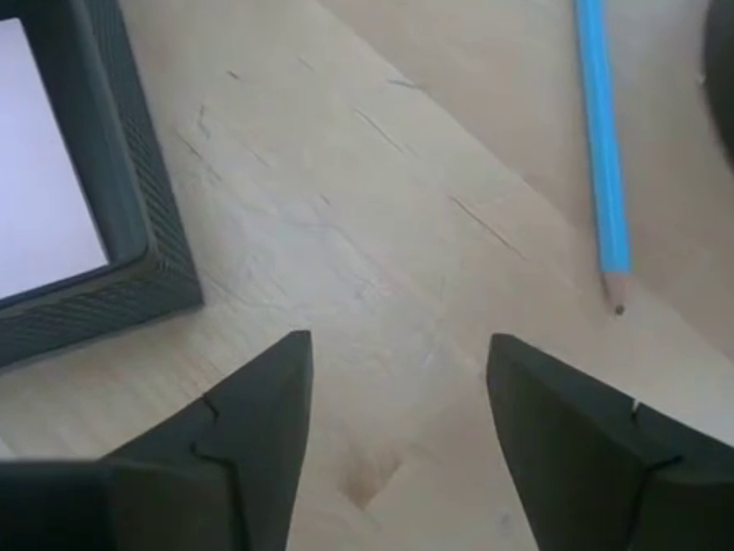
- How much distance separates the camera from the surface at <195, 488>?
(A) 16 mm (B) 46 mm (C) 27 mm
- B
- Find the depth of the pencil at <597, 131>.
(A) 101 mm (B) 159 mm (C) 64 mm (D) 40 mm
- B
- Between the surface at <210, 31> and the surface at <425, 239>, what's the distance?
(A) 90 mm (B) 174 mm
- A
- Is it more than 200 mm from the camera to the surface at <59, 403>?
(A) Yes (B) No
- B
